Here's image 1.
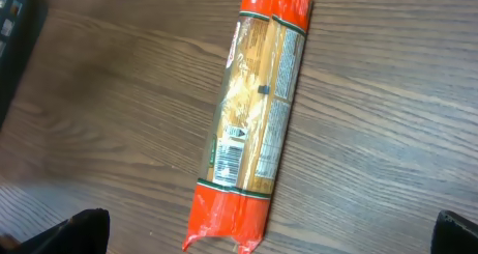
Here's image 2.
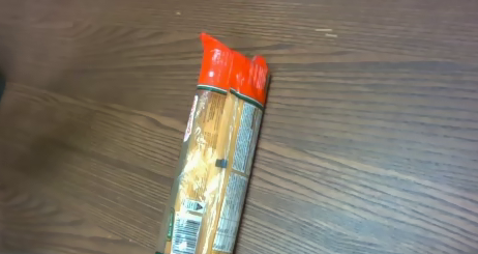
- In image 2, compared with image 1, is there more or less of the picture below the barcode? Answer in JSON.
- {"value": "less"}
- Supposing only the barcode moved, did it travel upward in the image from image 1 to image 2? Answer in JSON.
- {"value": "no"}
